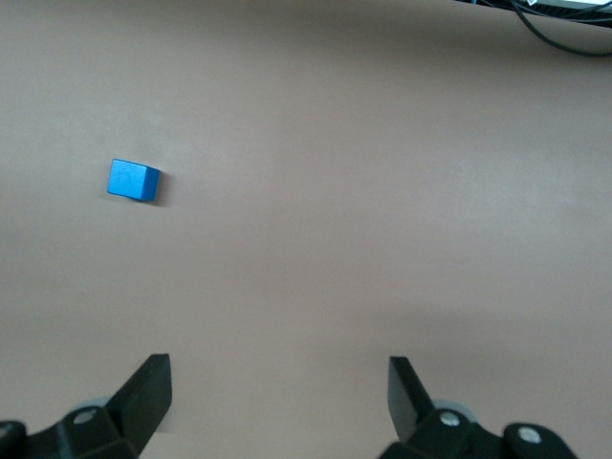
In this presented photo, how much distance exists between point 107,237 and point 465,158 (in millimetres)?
573

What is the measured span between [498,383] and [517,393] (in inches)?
1.50

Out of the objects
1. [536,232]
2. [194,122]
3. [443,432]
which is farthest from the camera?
[536,232]

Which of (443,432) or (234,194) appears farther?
(234,194)

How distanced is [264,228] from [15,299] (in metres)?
0.397

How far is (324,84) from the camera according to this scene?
57.0cm

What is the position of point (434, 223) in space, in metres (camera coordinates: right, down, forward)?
(0.202, -0.012, 0.591)

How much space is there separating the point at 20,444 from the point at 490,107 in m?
0.660

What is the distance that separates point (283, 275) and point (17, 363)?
433mm

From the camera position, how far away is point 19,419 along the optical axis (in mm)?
572

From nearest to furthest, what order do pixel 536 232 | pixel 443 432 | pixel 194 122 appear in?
pixel 443 432, pixel 194 122, pixel 536 232

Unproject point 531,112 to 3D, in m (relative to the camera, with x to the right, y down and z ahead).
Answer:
(0.358, -0.191, 0.589)

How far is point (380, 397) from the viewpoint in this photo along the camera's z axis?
602 mm

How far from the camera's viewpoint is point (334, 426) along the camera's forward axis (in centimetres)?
60.1

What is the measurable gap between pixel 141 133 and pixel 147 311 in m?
0.274

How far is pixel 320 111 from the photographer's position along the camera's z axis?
0.572m

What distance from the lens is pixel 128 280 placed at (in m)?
0.571

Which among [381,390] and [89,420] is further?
[381,390]

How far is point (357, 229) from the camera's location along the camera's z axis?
0.585 meters

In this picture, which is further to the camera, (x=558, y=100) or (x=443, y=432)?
(x=558, y=100)

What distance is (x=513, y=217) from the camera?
1.959 ft

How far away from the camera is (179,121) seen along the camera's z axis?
1.844ft

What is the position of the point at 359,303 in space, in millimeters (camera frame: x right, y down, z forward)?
(81, 116, 591)
